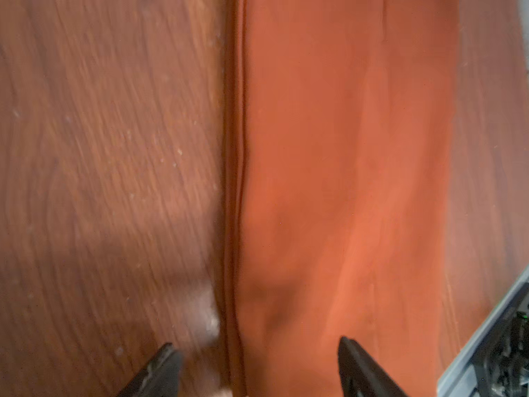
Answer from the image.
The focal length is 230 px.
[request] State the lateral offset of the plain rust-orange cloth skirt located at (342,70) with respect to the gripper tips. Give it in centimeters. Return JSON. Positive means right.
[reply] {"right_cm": 5.2}
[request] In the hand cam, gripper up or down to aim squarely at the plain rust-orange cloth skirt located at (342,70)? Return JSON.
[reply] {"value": "up"}
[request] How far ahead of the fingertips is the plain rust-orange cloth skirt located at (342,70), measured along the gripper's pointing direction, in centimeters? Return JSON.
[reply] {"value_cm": 11.4}
